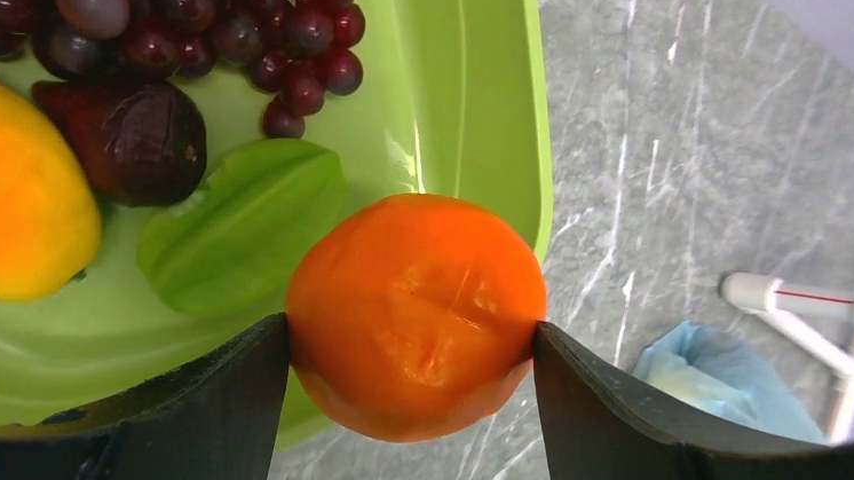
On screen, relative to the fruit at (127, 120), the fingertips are lower.
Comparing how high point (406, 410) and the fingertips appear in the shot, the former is lower.
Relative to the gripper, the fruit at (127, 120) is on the left.
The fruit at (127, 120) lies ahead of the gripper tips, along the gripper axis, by 7.0 cm.
